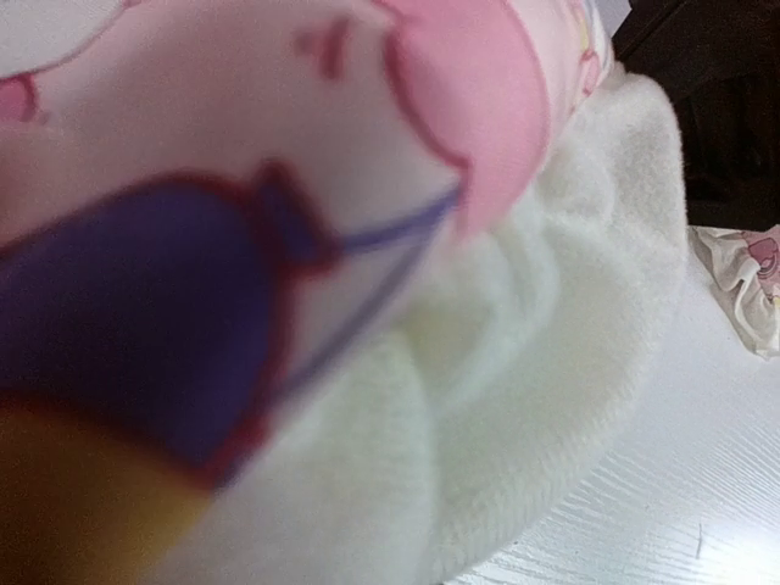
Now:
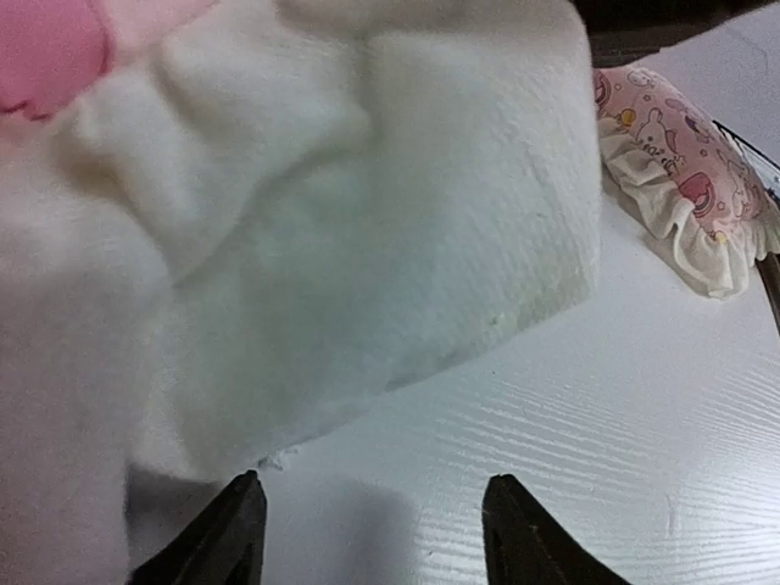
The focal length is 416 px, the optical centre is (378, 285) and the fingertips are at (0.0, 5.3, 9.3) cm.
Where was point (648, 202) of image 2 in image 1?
[721, 255]
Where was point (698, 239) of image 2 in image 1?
[757, 298]
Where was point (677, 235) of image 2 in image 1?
[741, 292]
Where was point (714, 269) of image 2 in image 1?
[766, 330]
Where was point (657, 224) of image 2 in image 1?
[724, 277]
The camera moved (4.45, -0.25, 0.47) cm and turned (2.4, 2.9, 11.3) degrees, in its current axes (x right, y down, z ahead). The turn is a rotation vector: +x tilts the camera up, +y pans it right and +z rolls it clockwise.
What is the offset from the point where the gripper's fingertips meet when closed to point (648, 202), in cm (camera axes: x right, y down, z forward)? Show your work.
Same point in image 1: (721, 255)
Lens distortion: too large to triangulate
Depth ≈ 23.7 cm
Right of the camera ≈ 18.4 cm
Down from the camera ≈ -5.6 cm
Offset = (right, down, depth) - fingertips = (18.4, -5.6, 23.7) - (0.0, 5.3, 9.3) = (18.4, -10.9, 14.4) cm
Between the fingers? no
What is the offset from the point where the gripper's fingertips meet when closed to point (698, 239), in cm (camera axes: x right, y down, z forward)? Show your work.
Same point in image 1: (757, 298)
Lens distortion: too large to triangulate
Depth ≈ 22.1 cm
Right of the camera ≈ 21.6 cm
Down from the camera ≈ -3.1 cm
Offset = (right, down, depth) - fingertips = (21.6, -3.1, 22.1) - (0.0, 5.3, 9.3) = (21.6, -8.4, 12.8) cm
Between the fingers? no
